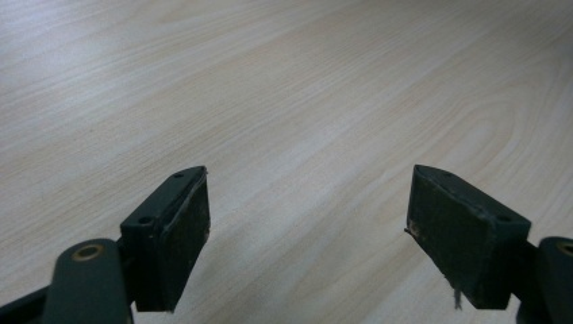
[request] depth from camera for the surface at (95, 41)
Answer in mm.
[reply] 172
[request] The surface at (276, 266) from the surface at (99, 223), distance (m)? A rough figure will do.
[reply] 0.07
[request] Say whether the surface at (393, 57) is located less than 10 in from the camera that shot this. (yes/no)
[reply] Yes.
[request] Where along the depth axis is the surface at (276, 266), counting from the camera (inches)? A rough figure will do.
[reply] 5
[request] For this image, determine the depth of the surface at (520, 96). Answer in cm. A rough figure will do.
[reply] 19
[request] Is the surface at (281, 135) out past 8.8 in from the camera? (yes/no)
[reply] No.
